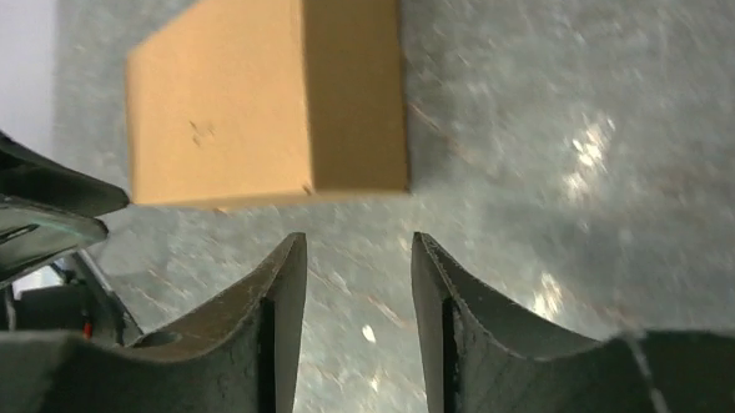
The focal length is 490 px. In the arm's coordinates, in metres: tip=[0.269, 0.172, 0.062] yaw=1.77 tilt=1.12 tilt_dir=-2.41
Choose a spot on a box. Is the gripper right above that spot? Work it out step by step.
Box: at (265, 95)
Spot straight below the gripper: (456, 232)
Gap right in the image: about -0.048 m
Gap up in the image: about 0.052 m
Image right, in the arm's axes = (cos(yaw), sin(yaw)) = (cos(1.77), sin(1.77)) = (-0.198, 0.980)
Image up, in the arm's axes = (-sin(yaw), cos(yaw)) = (-0.980, -0.198)
Move = gap right * image right + gap up * image up = -0.048 * (-0.198, 0.980) + 0.052 * (-0.980, -0.198) = (-0.041, -0.057) m
New position = tip + move = (0.269, 0.172) + (-0.041, -0.057) = (0.228, 0.115) m
Distance to move = sqrt((-0.041)^2 + (-0.057)^2) = 0.070 m
Lined up (within 0.02 m)? 0.070 >= 0.02, so no
